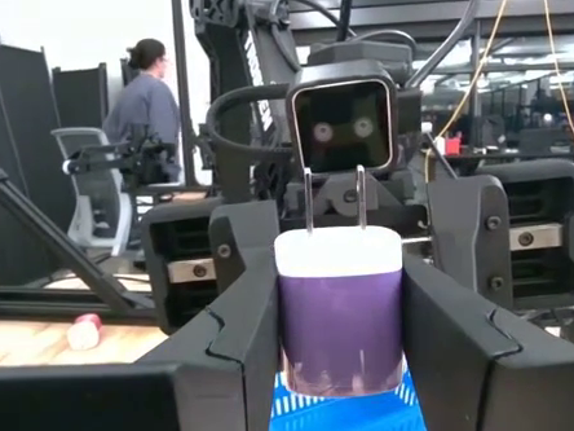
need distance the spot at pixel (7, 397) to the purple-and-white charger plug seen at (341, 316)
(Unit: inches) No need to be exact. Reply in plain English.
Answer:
roughly 3 inches
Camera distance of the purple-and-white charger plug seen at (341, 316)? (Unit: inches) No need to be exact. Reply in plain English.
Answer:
Estimated at 4 inches.
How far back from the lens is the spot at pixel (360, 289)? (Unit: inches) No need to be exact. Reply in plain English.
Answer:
Its depth is about 4 inches.
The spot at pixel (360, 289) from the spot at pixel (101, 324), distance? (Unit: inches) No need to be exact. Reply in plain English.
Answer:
Close to 21 inches.
